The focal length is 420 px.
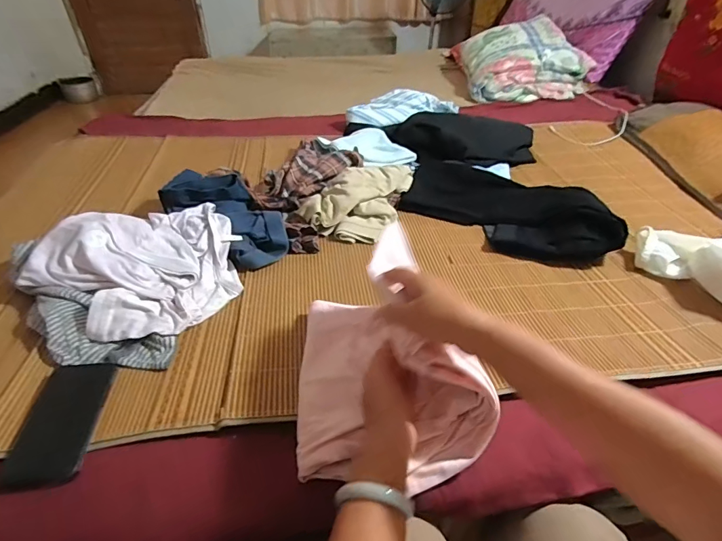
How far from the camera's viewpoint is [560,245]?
81.0 cm

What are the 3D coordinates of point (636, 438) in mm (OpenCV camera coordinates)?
(211, 128, 322)

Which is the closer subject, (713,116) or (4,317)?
(4,317)

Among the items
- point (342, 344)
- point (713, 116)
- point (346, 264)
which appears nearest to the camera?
point (342, 344)

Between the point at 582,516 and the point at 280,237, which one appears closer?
the point at 582,516

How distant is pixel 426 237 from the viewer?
855mm

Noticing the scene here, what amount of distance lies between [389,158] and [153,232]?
57.3cm

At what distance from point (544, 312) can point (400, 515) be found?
42.1cm

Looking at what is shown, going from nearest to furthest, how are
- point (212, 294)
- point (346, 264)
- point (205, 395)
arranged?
1. point (205, 395)
2. point (212, 294)
3. point (346, 264)

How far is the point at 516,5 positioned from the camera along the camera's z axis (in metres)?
2.215

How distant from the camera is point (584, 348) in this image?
618 mm

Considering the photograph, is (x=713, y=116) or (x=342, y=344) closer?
(x=342, y=344)

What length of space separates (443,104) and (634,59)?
37.97 inches

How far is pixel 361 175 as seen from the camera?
0.915 meters

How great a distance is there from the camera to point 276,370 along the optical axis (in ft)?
1.916

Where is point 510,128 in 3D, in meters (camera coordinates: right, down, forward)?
(0.433, -0.415, 1.207)

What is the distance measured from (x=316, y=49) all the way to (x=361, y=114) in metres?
1.477

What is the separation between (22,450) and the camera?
1.569ft

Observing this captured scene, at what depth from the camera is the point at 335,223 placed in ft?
2.822

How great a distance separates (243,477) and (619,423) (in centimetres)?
39.0

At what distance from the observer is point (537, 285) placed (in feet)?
2.420

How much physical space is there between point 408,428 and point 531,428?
17.7cm

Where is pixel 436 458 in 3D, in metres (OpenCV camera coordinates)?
(0.088, 0.218, 0.490)
